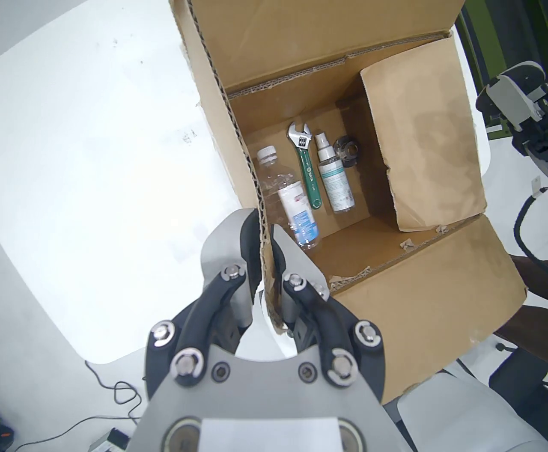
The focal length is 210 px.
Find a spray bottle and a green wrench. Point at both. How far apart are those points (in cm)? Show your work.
Spray bottle: at (335, 177), depth: about 33.0 cm
Green wrench: at (305, 164), depth: about 33.4 cm
Offset across the image: about 5.2 cm
Depth offset = 33.4 - 33.0 = 0.4 cm
Straight-line distance = sqrt(offset across the image^2 + depth offset^2) = sqrt(5.2^2 + 0.4^2) = 5.2 cm
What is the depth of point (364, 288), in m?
0.200
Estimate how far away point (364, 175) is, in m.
0.359
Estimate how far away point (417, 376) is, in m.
0.196
